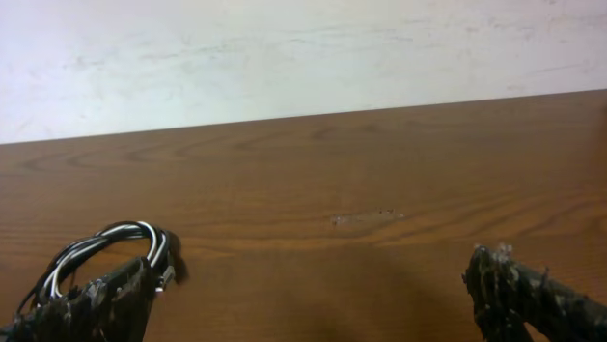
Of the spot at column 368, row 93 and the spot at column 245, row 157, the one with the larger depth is the spot at column 368, row 93.
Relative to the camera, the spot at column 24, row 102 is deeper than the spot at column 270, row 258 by 0.288 meters.
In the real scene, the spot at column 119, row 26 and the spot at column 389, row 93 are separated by 0.495 meters, point to point.
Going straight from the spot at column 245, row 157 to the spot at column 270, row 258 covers 0.220 meters.
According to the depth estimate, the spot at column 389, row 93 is 0.590 meters from the camera.
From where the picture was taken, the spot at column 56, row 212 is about 0.426 meters away.
